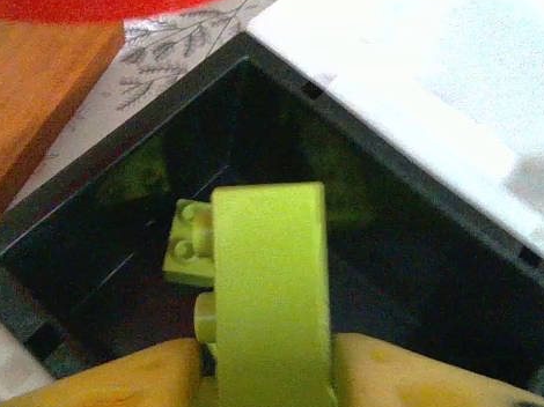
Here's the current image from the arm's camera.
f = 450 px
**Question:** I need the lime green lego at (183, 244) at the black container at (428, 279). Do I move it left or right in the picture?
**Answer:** right

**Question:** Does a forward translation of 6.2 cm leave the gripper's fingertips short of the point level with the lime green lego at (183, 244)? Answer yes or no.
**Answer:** Yes.

